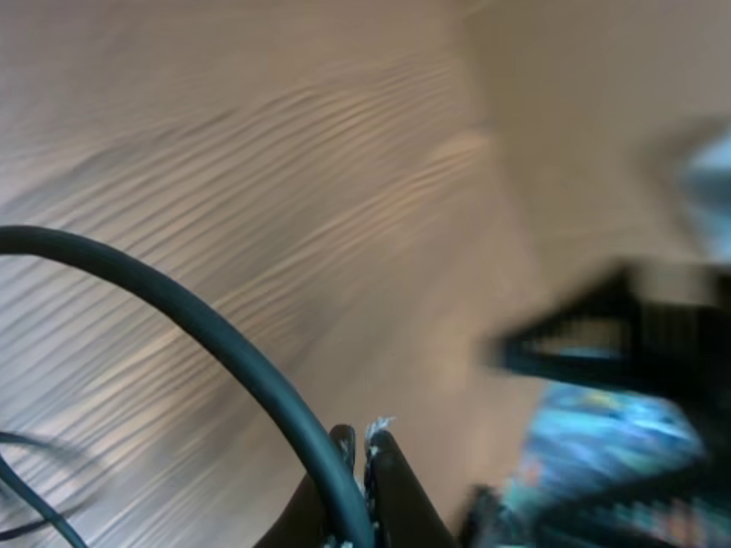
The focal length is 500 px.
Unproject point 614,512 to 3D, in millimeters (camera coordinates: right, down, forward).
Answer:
(70, 67, 138)

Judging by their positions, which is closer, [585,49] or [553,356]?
[553,356]

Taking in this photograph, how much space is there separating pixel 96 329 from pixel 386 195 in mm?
325

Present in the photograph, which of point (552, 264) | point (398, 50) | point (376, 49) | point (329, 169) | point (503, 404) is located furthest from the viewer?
point (552, 264)

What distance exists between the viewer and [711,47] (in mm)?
625

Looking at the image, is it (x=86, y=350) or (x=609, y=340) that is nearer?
(x=609, y=340)

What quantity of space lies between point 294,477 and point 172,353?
13.9 cm

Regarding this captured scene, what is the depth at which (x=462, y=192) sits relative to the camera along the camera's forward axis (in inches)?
26.38

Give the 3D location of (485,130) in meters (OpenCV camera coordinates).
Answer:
(0.185, -0.223, 0.765)

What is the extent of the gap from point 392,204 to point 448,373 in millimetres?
206

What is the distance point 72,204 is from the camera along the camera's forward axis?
284 millimetres

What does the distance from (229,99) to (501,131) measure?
52.2 centimetres

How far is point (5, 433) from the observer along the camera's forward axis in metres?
0.243

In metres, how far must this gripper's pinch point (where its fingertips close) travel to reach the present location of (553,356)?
0.159

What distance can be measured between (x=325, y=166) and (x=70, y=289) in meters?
0.250

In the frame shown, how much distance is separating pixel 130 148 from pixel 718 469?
33.5 cm

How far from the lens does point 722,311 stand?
0.182 m

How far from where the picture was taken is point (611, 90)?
2.281ft

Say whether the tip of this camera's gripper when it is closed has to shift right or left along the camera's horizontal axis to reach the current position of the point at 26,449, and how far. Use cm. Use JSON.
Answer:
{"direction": "left", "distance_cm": 17.1}

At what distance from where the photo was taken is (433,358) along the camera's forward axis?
55.3 centimetres

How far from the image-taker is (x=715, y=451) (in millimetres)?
127

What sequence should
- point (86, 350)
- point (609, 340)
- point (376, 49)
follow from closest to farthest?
point (609, 340) → point (86, 350) → point (376, 49)

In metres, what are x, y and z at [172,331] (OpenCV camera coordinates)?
(-0.125, 0.037, 0.320)

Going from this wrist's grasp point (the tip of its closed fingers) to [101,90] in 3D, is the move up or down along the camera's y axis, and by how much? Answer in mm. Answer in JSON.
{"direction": "up", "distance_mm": 149}

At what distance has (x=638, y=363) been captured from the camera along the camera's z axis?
22.0 cm

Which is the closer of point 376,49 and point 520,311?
point 376,49

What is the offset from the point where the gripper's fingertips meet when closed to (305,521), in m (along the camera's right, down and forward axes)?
(-0.007, -0.004, -0.036)
